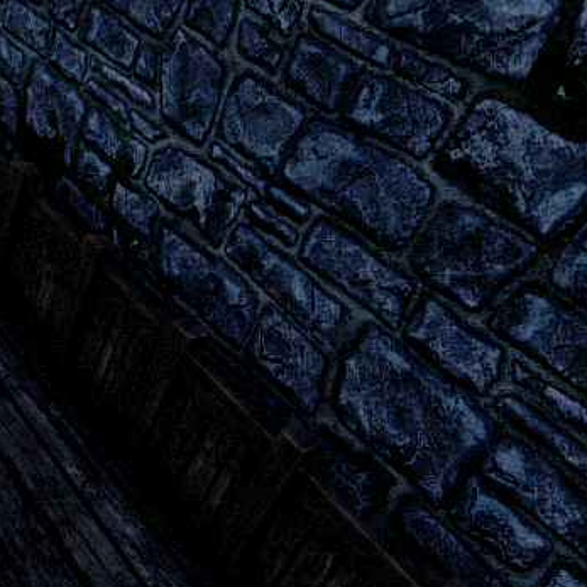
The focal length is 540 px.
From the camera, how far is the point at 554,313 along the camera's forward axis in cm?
228

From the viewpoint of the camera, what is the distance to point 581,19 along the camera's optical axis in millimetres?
2186

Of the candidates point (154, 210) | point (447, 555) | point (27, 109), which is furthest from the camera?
point (27, 109)

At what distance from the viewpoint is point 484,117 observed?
95.0 inches

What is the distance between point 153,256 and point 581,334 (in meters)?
2.65

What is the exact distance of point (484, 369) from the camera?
246cm

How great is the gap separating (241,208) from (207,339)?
0.86 meters

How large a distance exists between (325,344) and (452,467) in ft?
2.96

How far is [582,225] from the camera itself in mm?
2206

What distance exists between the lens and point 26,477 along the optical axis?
3.04m

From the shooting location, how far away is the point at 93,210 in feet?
13.3

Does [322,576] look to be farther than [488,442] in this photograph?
Yes

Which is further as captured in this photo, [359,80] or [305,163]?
[305,163]

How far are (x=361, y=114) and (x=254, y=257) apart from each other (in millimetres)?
995

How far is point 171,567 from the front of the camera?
2963 mm

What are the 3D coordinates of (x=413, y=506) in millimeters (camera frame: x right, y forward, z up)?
(611, 2690, -1089)

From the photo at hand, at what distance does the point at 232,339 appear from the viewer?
3339 millimetres

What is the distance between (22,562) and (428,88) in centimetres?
302

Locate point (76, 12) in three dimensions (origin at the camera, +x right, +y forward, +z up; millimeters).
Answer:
(-1560, 4034, 2009)

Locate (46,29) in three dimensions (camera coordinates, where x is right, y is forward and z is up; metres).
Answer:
(-1.88, 4.26, 2.00)

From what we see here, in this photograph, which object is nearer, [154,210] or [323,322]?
[323,322]

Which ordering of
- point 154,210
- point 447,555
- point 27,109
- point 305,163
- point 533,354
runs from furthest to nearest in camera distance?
point 27,109 > point 154,210 > point 305,163 > point 447,555 > point 533,354

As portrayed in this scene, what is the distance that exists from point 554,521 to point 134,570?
2146 mm
